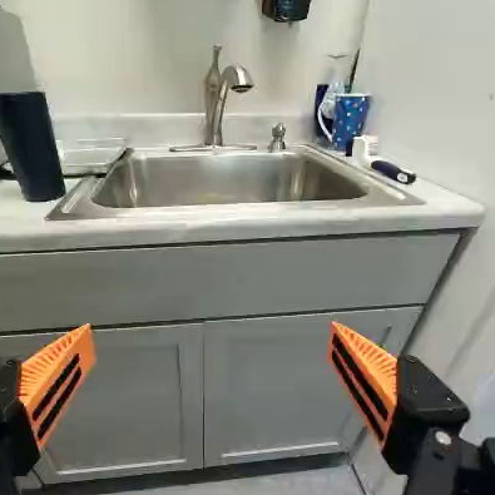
Moving sideways, through which edge could the cup leave the frame only after the longer trip: right or left?
Right.
From the viewpoint of someone looking out from the camera, is the cup on their right or left?
Left.
